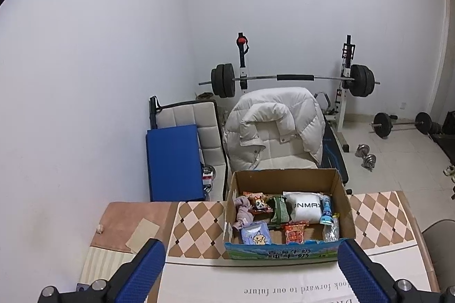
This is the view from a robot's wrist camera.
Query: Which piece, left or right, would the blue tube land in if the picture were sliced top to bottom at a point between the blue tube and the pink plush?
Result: Right.
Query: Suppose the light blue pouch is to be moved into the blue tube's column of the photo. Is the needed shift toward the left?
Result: No.
